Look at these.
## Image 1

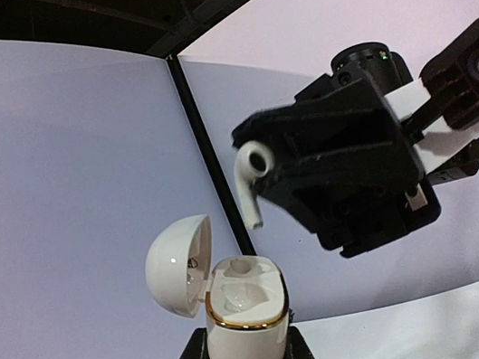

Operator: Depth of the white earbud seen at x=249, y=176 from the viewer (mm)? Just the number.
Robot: 108
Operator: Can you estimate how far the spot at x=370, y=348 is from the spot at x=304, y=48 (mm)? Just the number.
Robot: 729
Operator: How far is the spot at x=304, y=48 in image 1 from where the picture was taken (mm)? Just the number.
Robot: 742
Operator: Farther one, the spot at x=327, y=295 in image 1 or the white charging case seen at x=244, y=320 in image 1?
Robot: spot at x=327, y=295 in image 1
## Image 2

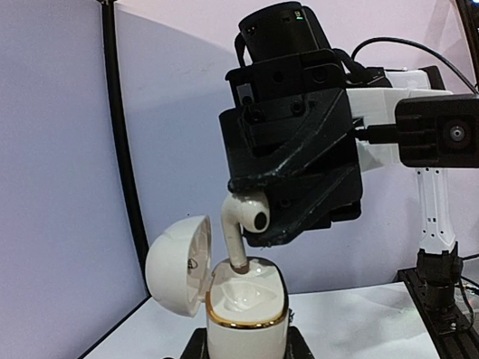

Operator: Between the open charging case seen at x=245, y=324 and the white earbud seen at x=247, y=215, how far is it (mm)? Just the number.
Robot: 37
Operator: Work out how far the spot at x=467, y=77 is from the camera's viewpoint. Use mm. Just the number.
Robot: 618
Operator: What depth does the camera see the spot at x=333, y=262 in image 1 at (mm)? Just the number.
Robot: 809
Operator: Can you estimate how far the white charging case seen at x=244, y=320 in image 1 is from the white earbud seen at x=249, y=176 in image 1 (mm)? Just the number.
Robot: 52
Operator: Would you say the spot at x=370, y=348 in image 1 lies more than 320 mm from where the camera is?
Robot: Yes
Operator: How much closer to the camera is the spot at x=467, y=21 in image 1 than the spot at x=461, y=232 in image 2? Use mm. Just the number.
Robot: 155
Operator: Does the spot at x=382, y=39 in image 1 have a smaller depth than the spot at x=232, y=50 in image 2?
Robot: Yes
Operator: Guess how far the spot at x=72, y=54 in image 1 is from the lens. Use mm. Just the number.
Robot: 657
